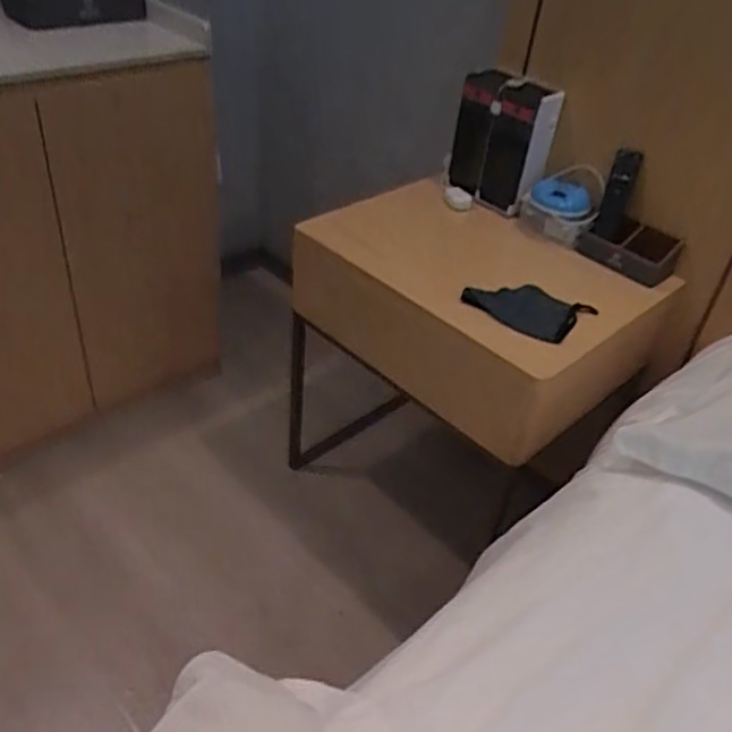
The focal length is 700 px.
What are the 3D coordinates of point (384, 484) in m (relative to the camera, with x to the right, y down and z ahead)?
(0.041, 0.260, 1.533)

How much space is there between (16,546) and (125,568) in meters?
0.208

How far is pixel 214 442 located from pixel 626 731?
3.637 feet

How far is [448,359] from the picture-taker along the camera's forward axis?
1.083 m

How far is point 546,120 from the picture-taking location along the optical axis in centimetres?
136.2

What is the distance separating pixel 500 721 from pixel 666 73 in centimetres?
115.7

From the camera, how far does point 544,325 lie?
3.544 ft

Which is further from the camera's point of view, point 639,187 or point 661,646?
point 639,187

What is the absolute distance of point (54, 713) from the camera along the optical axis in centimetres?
117.2

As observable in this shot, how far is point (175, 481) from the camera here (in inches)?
59.91

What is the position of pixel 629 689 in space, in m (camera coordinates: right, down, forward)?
(0.236, 0.289, 0.626)

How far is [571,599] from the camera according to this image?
68.1 cm

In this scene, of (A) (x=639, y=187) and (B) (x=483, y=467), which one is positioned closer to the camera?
(A) (x=639, y=187)

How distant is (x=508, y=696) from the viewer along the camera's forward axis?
0.628 m

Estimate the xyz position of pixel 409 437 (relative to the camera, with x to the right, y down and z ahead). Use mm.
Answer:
(98, 162, 1578)

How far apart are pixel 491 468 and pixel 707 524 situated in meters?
0.675

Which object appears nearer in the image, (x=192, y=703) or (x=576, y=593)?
(x=192, y=703)

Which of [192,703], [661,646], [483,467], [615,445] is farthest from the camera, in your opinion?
[483,467]

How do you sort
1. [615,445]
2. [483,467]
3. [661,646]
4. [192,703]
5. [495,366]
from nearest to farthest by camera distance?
[192,703], [661,646], [615,445], [495,366], [483,467]

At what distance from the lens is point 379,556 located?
4.780ft

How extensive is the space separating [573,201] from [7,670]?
4.281 feet

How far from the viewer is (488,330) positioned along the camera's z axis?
3.458 ft

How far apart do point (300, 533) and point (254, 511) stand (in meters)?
0.111
